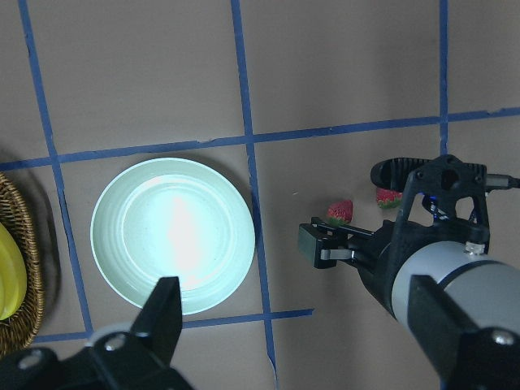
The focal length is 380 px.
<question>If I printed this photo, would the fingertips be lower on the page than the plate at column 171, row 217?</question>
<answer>Yes</answer>
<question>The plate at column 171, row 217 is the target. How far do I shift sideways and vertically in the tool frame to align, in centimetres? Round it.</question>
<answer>14 centimetres to the left, 5 centimetres down</answer>
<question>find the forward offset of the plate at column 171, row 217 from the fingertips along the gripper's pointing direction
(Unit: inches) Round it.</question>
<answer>Roughly 12 inches</answer>
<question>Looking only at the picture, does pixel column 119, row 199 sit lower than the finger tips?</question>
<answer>No</answer>
